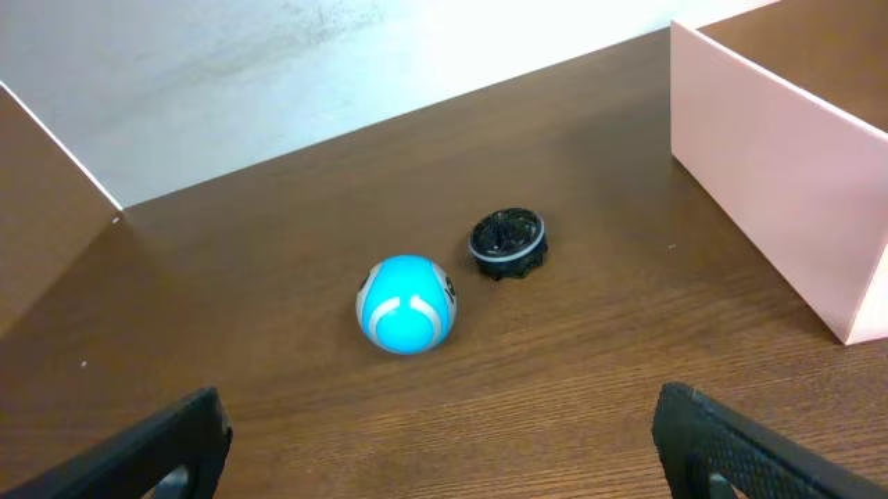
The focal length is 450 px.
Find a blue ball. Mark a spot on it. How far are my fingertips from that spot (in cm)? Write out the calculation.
Where the fingertips would meet: pixel (440, 409), depth ≈ 9.5 cm
Blue ball: pixel (405, 305), depth ≈ 25.0 cm
Forward = object depth − fingertip depth = 25.0 − 9.5 = 15.5 cm
Right of the fingertips ≈ -2.1 cm
Down from the fingertips ≈ -0.3 cm
Total distance = √(forward² + right² + down²) = √(15.5² + (-2.1)² + (-0.3)²) = 15.6 cm
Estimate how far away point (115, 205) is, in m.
0.669
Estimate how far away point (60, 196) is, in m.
0.593
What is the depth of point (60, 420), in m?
0.350
